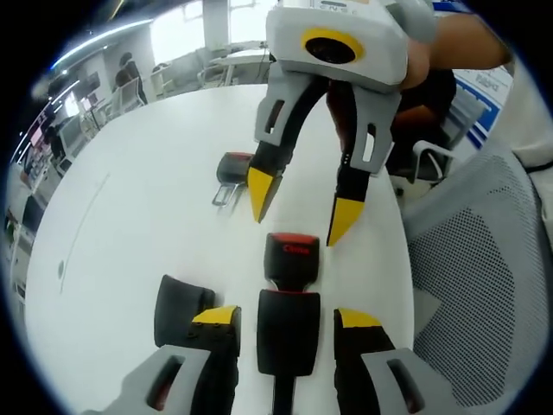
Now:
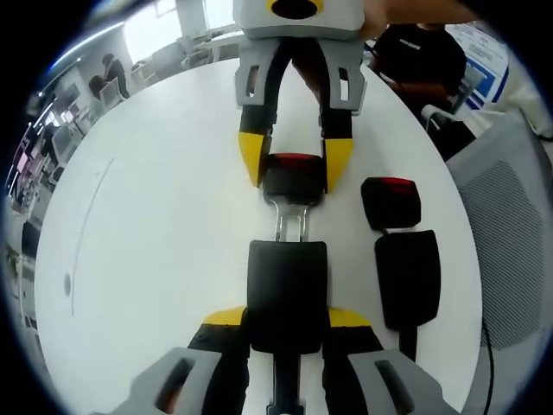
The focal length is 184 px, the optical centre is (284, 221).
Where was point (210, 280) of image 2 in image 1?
[145, 287]
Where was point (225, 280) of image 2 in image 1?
[154, 290]
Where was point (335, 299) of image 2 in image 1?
hidden
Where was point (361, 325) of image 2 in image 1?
on the gripper
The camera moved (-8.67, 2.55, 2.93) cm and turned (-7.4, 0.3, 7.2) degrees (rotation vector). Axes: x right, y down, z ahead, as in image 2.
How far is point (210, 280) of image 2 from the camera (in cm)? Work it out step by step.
In image 1: (145, 287)
Lens distortion: too large to triangulate
Depth ≈ 13.0 cm
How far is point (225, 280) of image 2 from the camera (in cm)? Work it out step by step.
In image 1: (154, 290)
Lens distortion: too large to triangulate
Depth ≈ 13.0 cm
